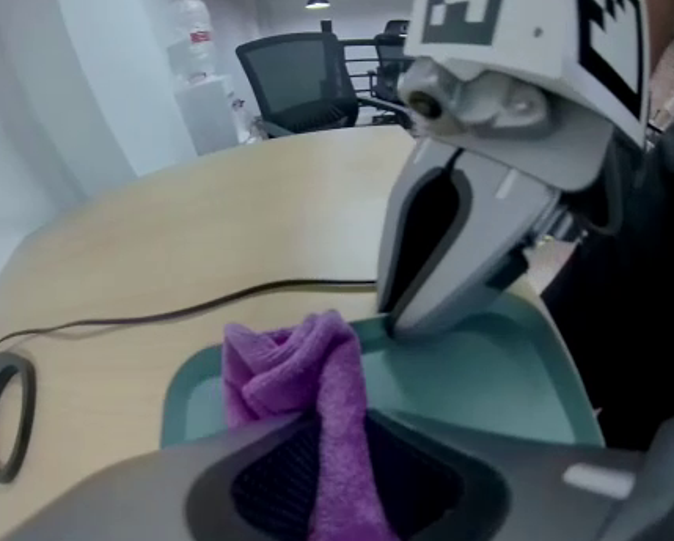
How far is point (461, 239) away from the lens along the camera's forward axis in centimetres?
9.4

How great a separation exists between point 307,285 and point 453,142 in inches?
5.05

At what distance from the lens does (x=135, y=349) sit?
0.462 ft

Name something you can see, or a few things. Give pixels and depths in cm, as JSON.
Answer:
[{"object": "cloth", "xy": [285, 367], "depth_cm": 11.0}]

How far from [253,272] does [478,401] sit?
0.589 ft

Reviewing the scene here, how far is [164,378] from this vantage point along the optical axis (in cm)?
12.8

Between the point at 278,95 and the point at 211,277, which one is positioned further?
the point at 278,95

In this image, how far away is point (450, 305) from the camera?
101mm

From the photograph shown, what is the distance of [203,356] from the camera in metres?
0.124

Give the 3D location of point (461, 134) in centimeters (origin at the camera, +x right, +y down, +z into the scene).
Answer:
(5.7, -6.3, 9.5)

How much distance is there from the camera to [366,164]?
0.942ft

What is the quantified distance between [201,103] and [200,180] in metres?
1.106

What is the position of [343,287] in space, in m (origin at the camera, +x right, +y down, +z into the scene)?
(0.005, 0.012, 0.171)

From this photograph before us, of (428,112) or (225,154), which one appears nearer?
(428,112)

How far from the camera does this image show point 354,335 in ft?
0.413

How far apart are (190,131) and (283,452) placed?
1479 millimetres

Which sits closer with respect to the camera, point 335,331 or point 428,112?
point 428,112

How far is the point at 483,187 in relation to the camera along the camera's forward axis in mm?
86
